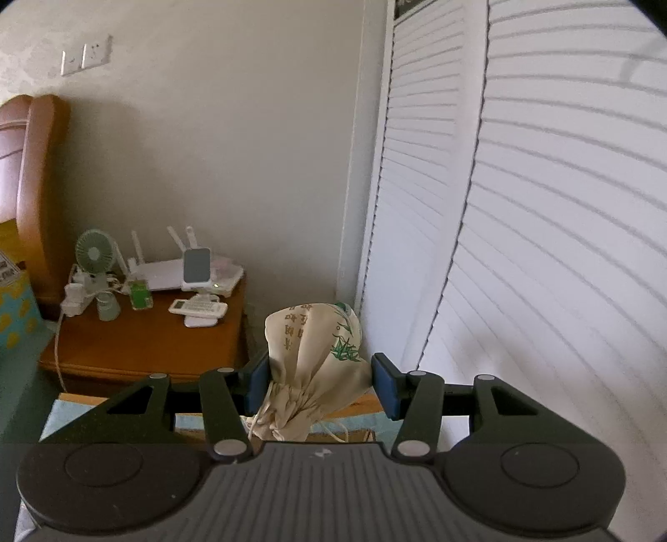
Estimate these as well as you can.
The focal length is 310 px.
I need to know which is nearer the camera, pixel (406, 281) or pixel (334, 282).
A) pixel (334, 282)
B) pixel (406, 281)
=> B) pixel (406, 281)
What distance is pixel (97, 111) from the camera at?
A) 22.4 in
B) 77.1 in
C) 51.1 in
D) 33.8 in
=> A) 22.4 in
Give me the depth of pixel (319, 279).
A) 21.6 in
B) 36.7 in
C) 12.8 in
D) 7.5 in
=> B) 36.7 in
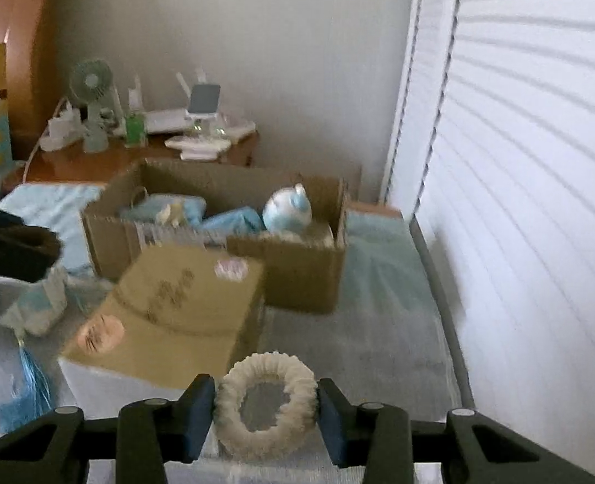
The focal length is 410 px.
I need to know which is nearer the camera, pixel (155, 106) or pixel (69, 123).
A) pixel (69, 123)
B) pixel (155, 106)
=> A) pixel (69, 123)
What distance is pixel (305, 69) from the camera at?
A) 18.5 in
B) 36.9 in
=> B) 36.9 in
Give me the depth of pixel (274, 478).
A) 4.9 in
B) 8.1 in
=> B) 8.1 in
